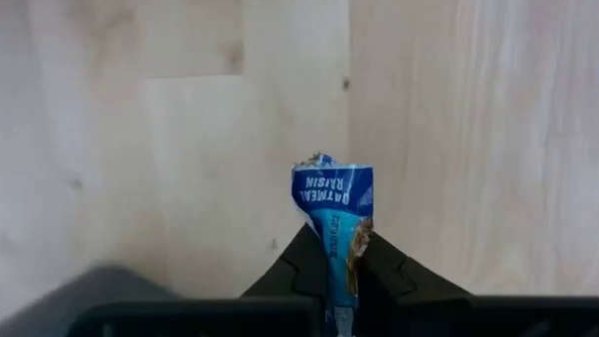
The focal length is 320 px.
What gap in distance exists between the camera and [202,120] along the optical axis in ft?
0.48

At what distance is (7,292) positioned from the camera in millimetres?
166

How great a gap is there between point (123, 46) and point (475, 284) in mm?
207

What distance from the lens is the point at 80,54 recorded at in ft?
0.46

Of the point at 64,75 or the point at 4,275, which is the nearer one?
the point at 64,75

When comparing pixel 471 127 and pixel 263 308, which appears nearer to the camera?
pixel 263 308

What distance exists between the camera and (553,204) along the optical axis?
0.16m

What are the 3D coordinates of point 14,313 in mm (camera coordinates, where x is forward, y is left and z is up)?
(169, 152, -78)

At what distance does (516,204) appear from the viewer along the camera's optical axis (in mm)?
157

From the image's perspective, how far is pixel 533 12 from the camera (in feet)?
0.45

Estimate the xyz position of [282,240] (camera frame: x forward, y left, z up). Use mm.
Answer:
(161, 9, -36)

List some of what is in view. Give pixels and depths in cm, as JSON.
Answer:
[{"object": "blue-and-white granola bar", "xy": [333, 203], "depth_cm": 8.2}]

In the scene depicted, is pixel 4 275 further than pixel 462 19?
Yes

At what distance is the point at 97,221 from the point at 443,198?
171 mm

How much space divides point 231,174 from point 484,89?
12.3cm

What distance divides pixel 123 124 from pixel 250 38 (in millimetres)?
71

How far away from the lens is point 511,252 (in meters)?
0.16

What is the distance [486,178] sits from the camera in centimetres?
15.4
